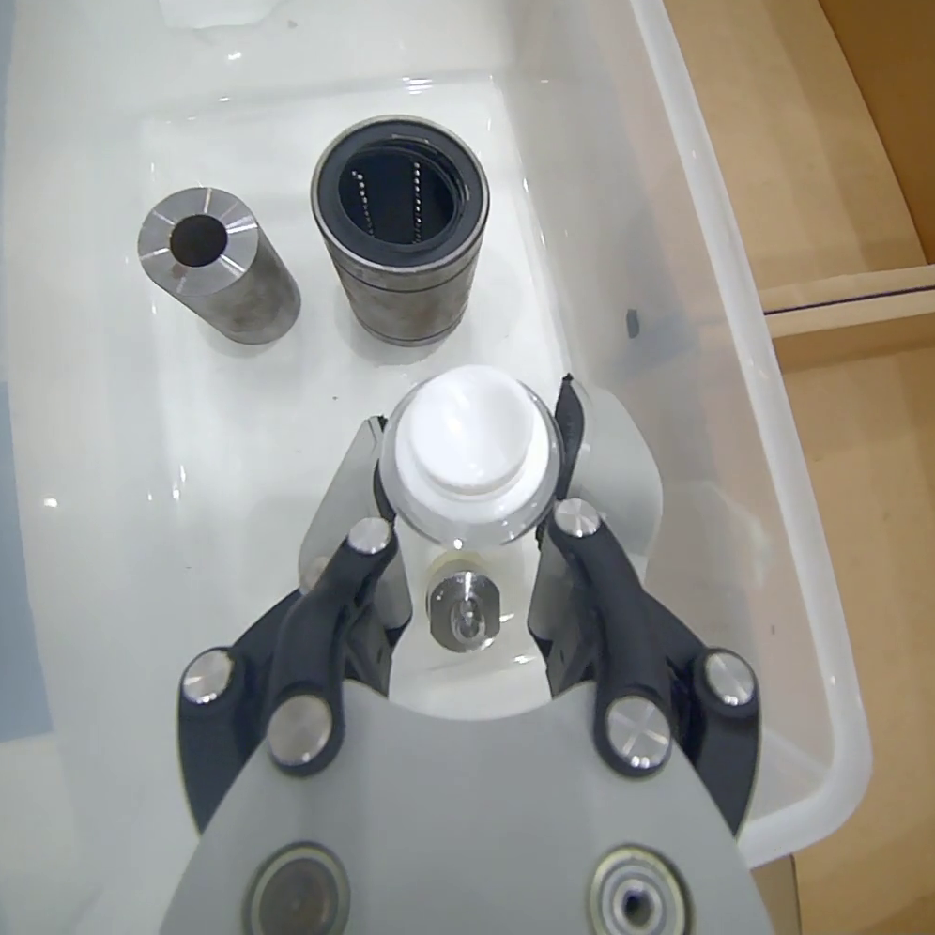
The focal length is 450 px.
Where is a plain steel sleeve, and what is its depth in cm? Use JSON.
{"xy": [221, 268], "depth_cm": 14.2}
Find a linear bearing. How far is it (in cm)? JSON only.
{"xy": [400, 223], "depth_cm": 16.8}
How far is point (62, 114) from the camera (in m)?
0.176
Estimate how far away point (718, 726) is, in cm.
6.2
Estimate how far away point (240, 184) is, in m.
0.197
